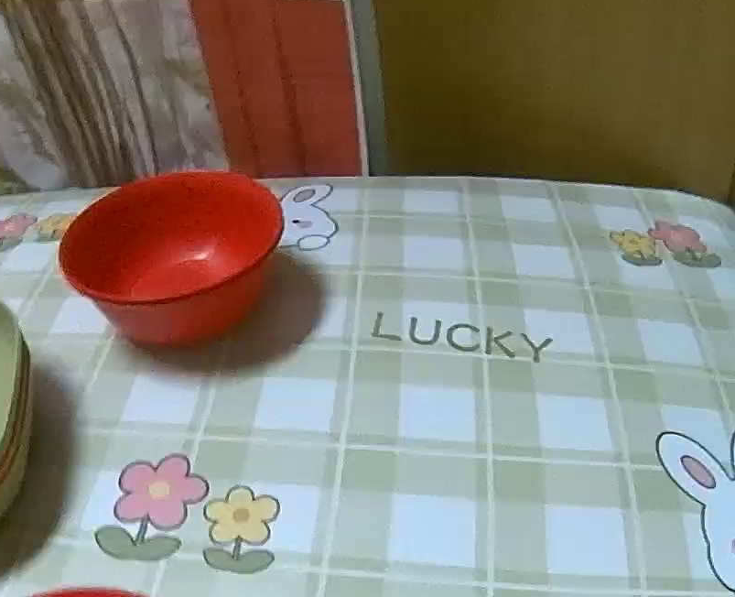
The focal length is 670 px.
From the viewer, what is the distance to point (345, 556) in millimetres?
260

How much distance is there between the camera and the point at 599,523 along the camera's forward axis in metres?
0.27

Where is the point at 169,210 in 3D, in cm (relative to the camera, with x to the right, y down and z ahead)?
(-11.3, -5.4, 39.0)

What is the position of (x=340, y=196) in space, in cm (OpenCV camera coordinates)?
(-1.6, -7.0, 46.9)

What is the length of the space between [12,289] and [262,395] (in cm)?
19.8

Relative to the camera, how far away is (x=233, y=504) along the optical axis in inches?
10.93

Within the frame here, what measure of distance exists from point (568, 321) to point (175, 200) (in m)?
0.23

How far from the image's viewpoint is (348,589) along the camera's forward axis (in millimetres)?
249

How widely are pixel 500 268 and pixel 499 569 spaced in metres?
0.19

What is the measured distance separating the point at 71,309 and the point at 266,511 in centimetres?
19.0

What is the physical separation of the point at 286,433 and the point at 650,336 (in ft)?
0.68

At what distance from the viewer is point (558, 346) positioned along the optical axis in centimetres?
35.3

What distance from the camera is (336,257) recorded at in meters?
0.41

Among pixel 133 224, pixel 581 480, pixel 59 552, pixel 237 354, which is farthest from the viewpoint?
pixel 133 224

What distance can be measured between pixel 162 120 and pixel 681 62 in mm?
394

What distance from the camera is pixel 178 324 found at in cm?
32.1

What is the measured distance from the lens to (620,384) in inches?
13.15

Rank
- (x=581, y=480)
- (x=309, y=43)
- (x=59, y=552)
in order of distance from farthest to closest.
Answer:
(x=309, y=43) → (x=581, y=480) → (x=59, y=552)

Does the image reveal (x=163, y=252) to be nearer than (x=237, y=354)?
No

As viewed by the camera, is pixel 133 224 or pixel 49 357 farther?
pixel 133 224

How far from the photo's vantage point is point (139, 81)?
0.48m

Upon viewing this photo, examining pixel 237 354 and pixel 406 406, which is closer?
pixel 406 406

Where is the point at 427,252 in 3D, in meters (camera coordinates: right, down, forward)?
(0.037, -0.028, 0.414)
